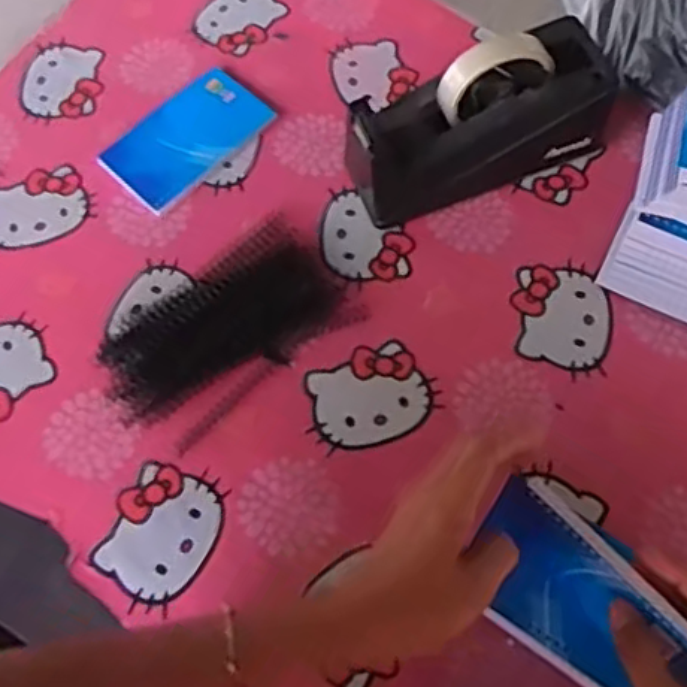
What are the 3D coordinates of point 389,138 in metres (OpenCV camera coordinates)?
(0.034, -0.152, 0.606)

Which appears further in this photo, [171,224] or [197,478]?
[171,224]

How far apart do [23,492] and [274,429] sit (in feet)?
0.56

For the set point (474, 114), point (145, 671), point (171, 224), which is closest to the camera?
point (145, 671)

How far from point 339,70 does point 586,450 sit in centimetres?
38.7

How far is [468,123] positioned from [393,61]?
0.16 metres

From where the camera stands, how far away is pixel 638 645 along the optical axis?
0.48m

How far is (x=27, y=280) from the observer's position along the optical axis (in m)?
0.68

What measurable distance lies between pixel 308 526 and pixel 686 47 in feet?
1.45

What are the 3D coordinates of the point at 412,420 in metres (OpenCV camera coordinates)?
(0.051, 0.050, 0.613)

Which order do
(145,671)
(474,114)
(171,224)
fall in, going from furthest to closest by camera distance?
1. (171,224)
2. (474,114)
3. (145,671)

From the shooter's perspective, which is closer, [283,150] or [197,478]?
[197,478]

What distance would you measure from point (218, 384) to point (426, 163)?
0.22m

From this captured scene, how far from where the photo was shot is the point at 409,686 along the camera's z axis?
1.828ft

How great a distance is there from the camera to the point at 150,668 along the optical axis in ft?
1.48

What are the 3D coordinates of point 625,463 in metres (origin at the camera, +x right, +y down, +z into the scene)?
(0.194, 0.079, 0.588)

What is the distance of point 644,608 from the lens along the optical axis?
48.5 centimetres

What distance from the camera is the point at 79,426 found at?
62.6 cm

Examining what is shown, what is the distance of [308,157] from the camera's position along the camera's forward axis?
702 millimetres

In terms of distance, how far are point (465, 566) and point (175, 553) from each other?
219 mm

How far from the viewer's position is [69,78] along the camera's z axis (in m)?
0.76

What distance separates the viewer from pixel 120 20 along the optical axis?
79.6cm
